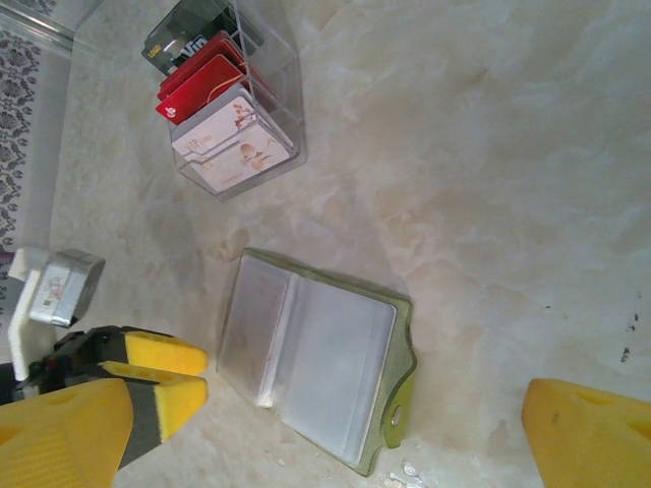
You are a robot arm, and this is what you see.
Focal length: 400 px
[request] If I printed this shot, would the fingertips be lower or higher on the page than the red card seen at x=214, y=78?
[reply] Lower
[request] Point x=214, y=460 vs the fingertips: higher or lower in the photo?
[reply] Lower
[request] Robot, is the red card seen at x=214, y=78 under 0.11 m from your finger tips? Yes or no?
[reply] No
